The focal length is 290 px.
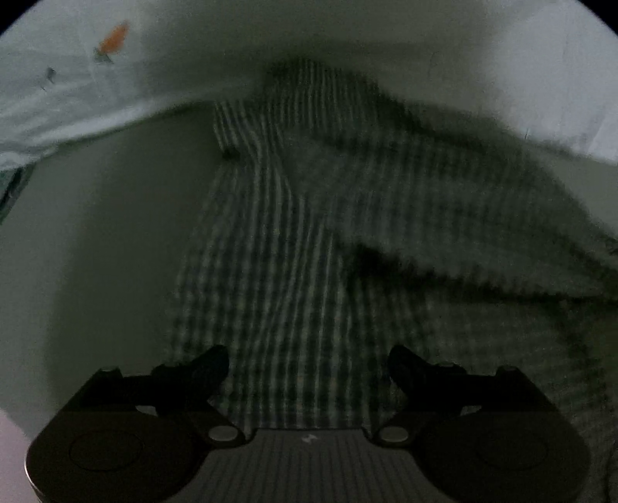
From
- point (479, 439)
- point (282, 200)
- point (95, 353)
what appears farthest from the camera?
point (282, 200)

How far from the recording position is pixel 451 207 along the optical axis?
0.231 m

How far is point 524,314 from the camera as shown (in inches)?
7.02

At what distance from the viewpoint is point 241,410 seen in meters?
0.149

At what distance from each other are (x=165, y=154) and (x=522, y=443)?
35.7cm

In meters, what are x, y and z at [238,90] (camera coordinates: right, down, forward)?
(-0.098, -0.266, 0.343)

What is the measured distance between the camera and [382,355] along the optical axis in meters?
0.166

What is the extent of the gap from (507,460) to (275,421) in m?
0.124

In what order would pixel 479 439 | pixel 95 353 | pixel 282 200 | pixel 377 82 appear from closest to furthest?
pixel 479 439 < pixel 95 353 < pixel 282 200 < pixel 377 82

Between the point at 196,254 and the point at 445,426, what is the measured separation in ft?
0.634

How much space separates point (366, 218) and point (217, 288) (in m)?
0.123

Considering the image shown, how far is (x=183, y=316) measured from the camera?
0.179 m

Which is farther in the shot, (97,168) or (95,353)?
(97,168)

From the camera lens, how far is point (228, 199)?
9.07 inches

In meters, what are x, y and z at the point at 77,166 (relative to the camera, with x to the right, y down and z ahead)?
(-0.316, -0.150, 0.280)

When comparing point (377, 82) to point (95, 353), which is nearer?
point (95, 353)

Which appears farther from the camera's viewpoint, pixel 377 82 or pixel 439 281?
pixel 377 82

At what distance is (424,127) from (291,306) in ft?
0.915

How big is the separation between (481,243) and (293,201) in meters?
0.162

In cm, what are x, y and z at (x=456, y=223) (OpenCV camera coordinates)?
(12.7, -4.5, 22.1)

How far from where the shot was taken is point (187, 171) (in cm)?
25.6

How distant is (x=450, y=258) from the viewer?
0.202 metres

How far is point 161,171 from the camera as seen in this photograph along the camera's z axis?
0.849 ft
